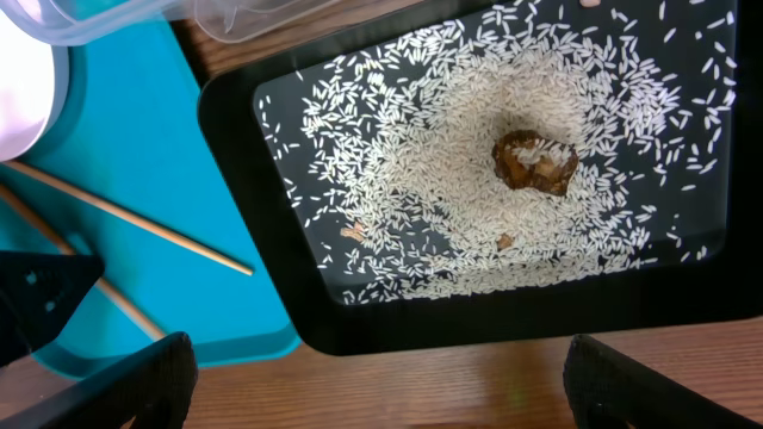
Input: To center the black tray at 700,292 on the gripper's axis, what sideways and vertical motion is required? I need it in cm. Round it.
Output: 18 centimeters right; 6 centimeters down
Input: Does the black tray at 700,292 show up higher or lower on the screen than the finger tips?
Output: higher
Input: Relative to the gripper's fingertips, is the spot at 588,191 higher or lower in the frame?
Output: higher
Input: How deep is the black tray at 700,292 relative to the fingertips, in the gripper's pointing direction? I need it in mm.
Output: 109 millimeters
